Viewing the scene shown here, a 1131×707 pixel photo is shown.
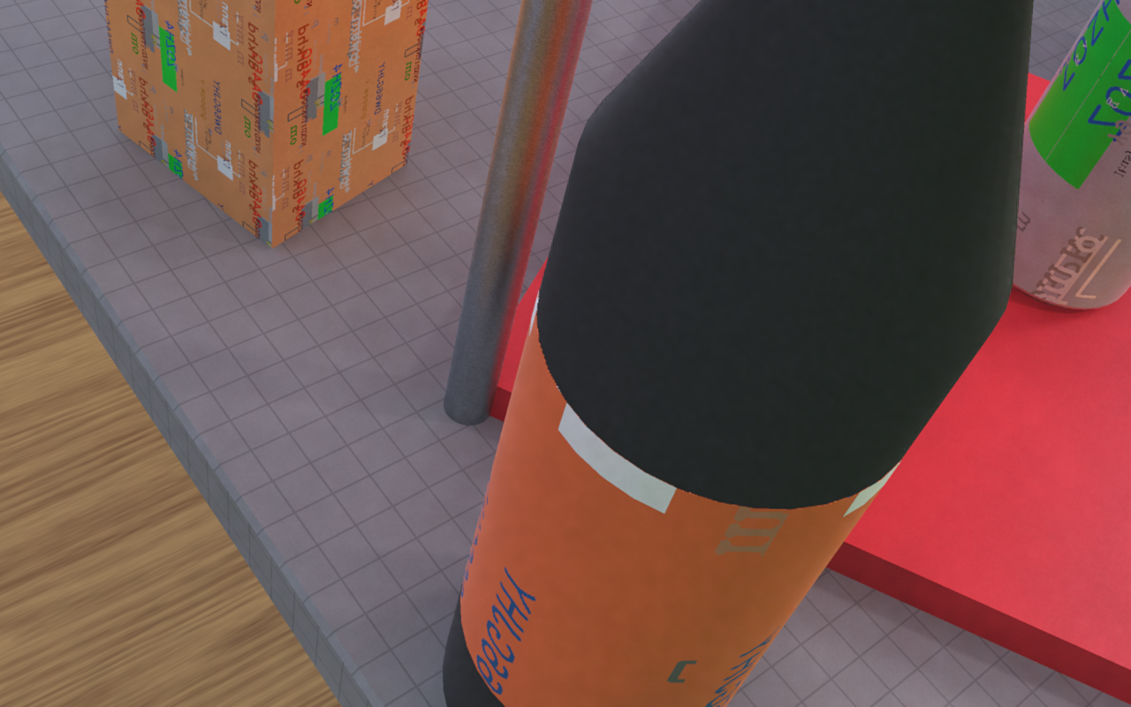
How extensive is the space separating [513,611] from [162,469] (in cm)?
100.0

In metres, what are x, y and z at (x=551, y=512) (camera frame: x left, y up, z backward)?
(0.003, -0.030, -0.231)

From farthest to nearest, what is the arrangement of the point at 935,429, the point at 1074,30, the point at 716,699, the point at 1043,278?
the point at 1074,30 → the point at 1043,278 → the point at 935,429 → the point at 716,699

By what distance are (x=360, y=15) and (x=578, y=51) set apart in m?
0.124

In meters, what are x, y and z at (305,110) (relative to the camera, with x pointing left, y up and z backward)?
(0.084, 0.079, -0.388)

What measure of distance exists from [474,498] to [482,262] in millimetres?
80

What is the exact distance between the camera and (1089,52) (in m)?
0.404

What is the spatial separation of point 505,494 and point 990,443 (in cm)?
22.3

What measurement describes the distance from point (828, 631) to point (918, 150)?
236 millimetres

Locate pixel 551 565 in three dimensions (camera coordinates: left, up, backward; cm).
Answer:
(0.3, -4.2, -24.0)

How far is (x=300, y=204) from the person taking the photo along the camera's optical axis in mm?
419

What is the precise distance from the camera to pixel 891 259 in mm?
170

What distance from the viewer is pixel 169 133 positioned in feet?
1.386

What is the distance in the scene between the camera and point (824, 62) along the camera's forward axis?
16.0 centimetres

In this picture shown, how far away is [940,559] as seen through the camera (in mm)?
373

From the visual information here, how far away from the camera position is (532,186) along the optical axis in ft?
1.024

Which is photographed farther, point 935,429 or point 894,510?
point 935,429

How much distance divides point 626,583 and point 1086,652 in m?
0.203

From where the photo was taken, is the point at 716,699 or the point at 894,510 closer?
the point at 716,699

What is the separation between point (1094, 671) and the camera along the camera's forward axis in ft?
1.205

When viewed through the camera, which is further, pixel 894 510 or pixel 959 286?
pixel 894 510

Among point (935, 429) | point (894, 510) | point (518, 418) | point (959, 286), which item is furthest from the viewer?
point (935, 429)

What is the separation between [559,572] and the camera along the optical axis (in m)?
0.239
